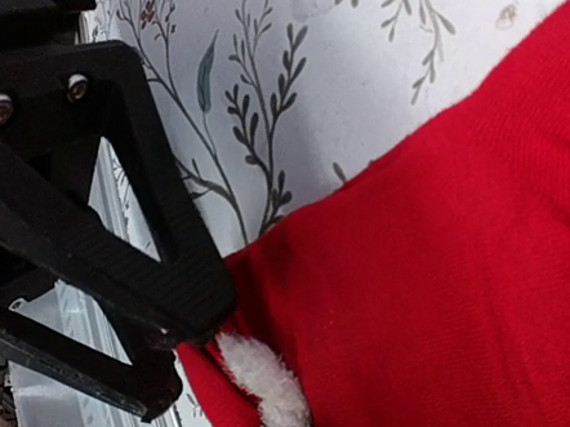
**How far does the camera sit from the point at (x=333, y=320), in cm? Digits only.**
9.1

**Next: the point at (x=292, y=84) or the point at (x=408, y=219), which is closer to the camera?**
point at (x=408, y=219)

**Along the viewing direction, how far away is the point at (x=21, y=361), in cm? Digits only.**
10.0

